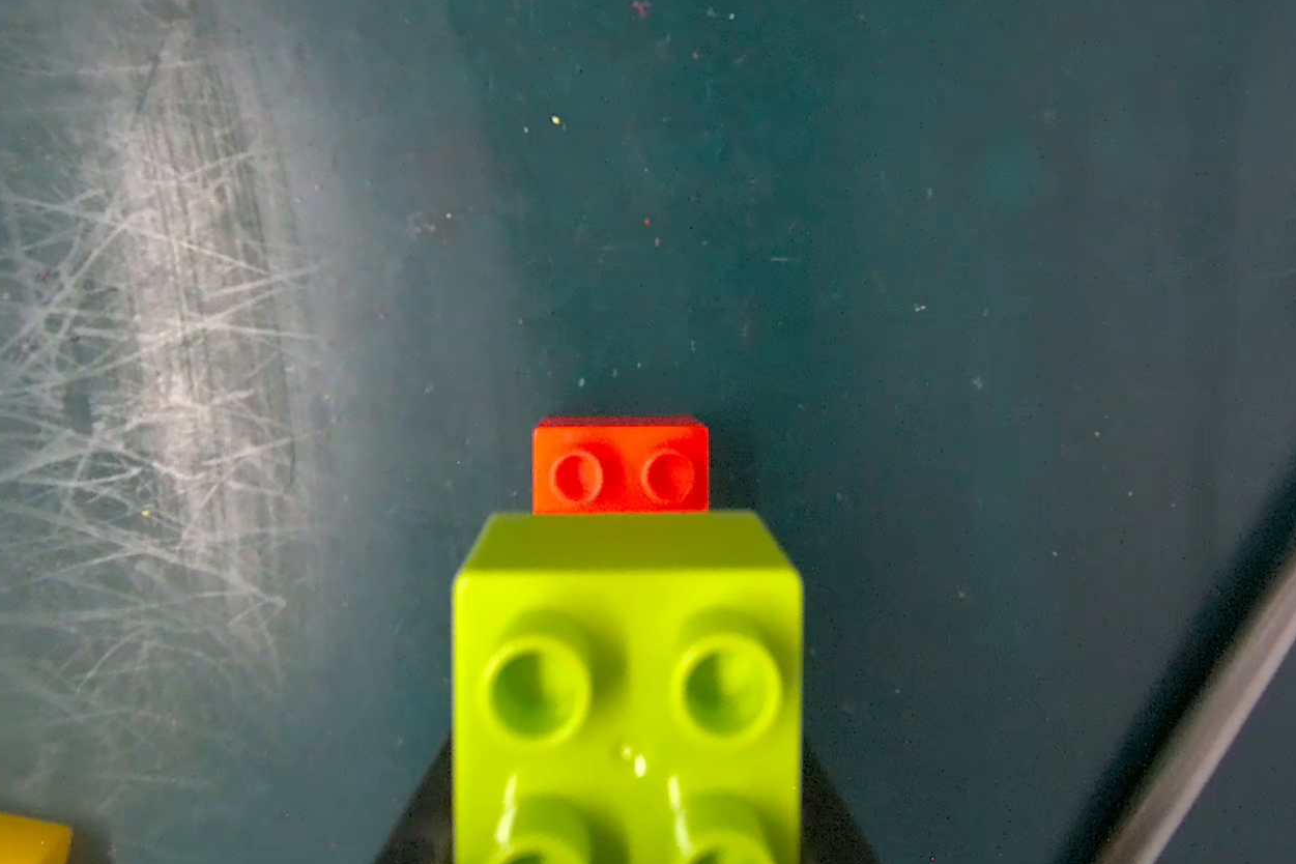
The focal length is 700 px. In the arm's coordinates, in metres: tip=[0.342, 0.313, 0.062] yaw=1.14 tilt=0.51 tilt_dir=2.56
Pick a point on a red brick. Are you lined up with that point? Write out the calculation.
Red brick: pixel (621, 465)
Where the gripper would land: (607, 740)
Gap right in the image ≈ 0.005 m
Gap up in the image ≈ 0.032 m
Image right, in the arm's axes = (cos(yaw), sin(yaw)) = (cos(1.14), sin(1.14)) = (0.418, 0.909)
Image up, in the arm's axes = (-sin(yaw), cos(yaw)) = (-0.909, 0.418)
Move = gap right × image right + gap up × image up = 0.005 × (0.418, 0.909) + 0.032 × (-0.909, 0.418) = (-0.027, 0.018) m
Target = tip + move = (0.342, 0.313) + (-0.027, 0.018) = (0.315, 0.331) m
Distance to move = √((-0.027)² + 0.018²) = 0.032 m
Lined up (within 0.02 m)? 0.032 ≥ 0.02, so no
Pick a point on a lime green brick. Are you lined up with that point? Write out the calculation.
Lime green brick: pixel (626, 727)
Where the gripper would land: (607, 740)
Gap right in the image ≈ -0.001 m
Gap up in the image ≈ 0.016 m
Image right, in the arm's axes = (cos(yaw), sin(yaw)) = (cos(1.14), sin(1.14)) = (0.418, 0.909)
Image up, in the arm's axes = (-sin(yaw), cos(yaw)) = (-0.909, 0.418)
Move = gap right × image right + gap up × image up = -0.001 × (0.418, 0.909) + 0.016 × (-0.909, 0.418) = (-0.015, 0.006) m
Target = tip + move = (0.342, 0.313) + (-0.015, 0.006) = (0.327, 0.319) m
Distance to move = √((-0.015)² + 0.006²) = 0.016 m
Lined up (within 0.02 m)? 0.016 < 0.02, so yes
